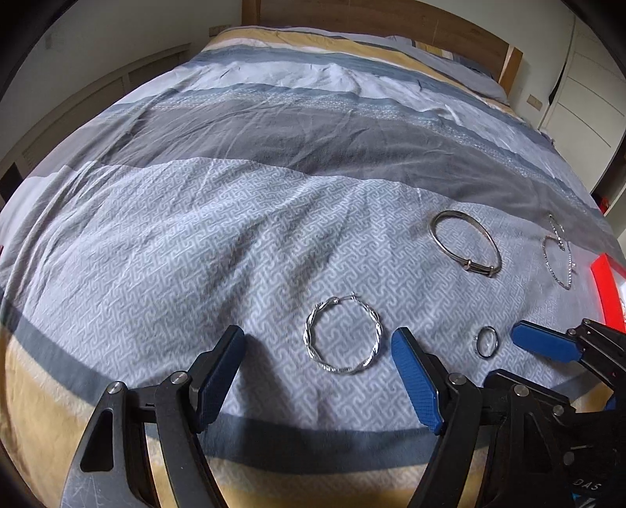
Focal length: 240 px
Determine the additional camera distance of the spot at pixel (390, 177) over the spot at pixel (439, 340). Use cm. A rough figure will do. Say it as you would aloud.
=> Eight centimetres
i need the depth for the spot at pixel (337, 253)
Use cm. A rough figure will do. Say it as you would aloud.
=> Fourteen centimetres
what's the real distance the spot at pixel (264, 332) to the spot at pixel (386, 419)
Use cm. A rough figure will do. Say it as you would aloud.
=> Seven centimetres
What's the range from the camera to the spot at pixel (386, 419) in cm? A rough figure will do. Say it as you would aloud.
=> Ten centimetres
